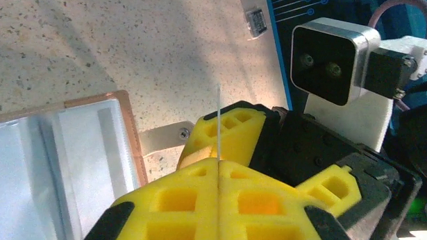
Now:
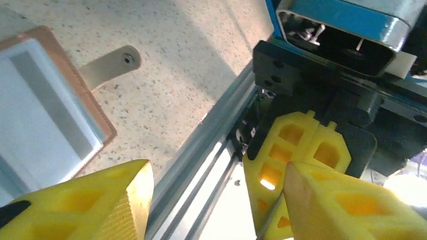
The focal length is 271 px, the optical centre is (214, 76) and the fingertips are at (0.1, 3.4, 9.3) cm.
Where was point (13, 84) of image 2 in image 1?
[93, 133]
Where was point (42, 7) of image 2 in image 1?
[126, 76]
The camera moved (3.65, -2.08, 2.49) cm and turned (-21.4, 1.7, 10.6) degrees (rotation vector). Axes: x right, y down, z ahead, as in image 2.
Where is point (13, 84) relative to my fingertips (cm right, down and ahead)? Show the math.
Same point in image 1: (93, 133)
Lens distortion: small
Without the rotation = (93, 133) rotated by (21.4, -1.7, -10.6) degrees = (89, 53)
Shift in x = 89 - 13 = 76 px
Pixels from centre = 89 - 214 = -125 px
Depth = (focal length · move right - pixels from centre · move ahead) / shift = (271 · 3.65 - (-125) · 2.49) / 76 = (989.15 - (-311.25)) / 76 = 1300.4 / 76 = 17.1 cm
Right of the camera ≈ -12.9 cm
Down from the camera ≈ 0.5 cm
Offset = (right, down, depth) - fingertips = (-12.9, 0.5, 17.1) - (0.1, 3.4, 9.3) = (-13.0, -2.9, 7.8) cm
Is that point where the fingertips would close? no
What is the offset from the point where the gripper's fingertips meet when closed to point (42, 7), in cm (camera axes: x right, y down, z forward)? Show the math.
Same point in image 1: (126, 76)
Lens distortion: small
Without the rotation = (126, 76) rotated by (21.4, -1.7, -10.6) degrees = (103, -11)
Shift in x = 103 - 42 = 61 px
Pixels from centre = 103 - 214 = -111 px
Depth = (focal length · move right - pixels from centre · move ahead) / shift = (271 · 3.65 - (-111) · 2.49) / 61 = (989.15 - (-276.39)) / 61 = 1265.54 / 61 = 20.7 cm
Right of the camera ≈ -13.3 cm
Down from the camera ≈ -5.3 cm
Offset = (right, down, depth) - fingertips = (-13.3, -5.3, 20.7) - (0.1, 3.4, 9.3) = (-13.4, -8.7, 11.4) cm
Is that point where the fingertips would close? no
